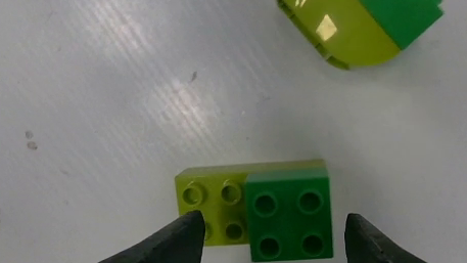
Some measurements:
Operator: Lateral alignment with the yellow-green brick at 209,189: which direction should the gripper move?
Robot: left
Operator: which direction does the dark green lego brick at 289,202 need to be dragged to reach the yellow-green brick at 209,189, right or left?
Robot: left
